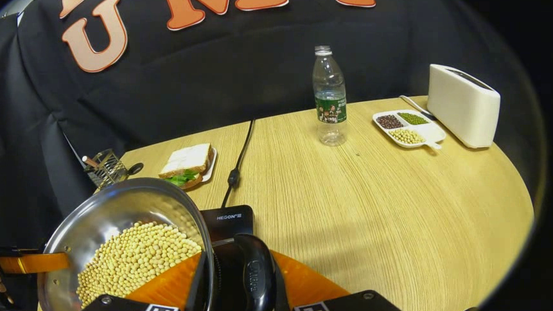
Of the two, the point at column 295, row 67 and the pot @ column 96, row 225, the one nearest the camera is the pot @ column 96, row 225.
Of the two, the cooktop @ column 229, row 216 and the point at column 379, row 128, the one nearest the camera is the cooktop @ column 229, row 216.
Of the two, the point at column 263, row 274 and the point at column 203, row 195, the one nearest the camera is the point at column 263, row 274.
